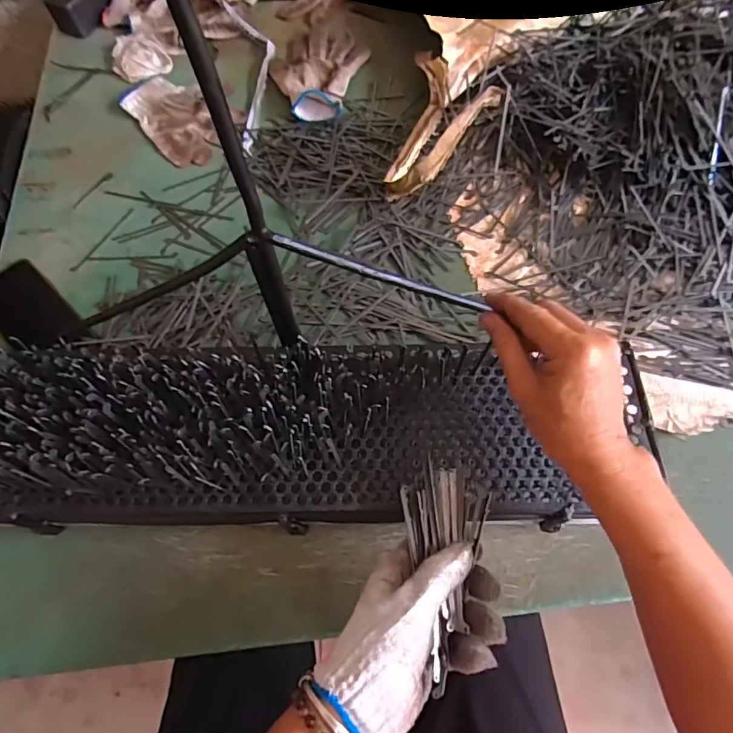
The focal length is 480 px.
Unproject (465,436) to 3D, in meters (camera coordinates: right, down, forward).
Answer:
(0.081, 0.058, 0.393)

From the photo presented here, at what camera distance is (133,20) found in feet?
2.439

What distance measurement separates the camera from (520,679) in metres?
0.438

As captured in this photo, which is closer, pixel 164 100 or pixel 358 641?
pixel 358 641

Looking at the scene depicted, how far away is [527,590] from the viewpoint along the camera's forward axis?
41.7 cm

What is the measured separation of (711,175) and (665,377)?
260 mm

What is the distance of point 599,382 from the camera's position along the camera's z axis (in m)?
0.282

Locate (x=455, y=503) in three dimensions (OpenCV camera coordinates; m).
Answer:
(0.067, 0.102, 0.358)

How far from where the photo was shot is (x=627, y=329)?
1.668ft

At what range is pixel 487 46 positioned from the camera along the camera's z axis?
63.2cm

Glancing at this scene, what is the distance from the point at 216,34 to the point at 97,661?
0.835m

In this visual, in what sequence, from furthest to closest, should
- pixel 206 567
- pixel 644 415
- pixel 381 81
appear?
pixel 381 81, pixel 206 567, pixel 644 415

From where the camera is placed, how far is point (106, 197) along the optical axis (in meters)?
0.625

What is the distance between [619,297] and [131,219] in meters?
0.594

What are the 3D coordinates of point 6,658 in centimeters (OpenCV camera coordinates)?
(-30.9, 25.1, 41.1)

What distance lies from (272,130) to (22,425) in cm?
49.5

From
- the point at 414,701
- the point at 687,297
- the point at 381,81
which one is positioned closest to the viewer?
the point at 414,701

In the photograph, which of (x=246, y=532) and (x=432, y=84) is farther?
(x=432, y=84)

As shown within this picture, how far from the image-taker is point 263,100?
0.685m

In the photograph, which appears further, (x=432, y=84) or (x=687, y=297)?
(x=432, y=84)

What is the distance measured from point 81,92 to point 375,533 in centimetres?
75.7

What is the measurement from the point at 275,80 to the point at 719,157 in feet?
1.912

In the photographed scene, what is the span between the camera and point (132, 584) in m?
0.436
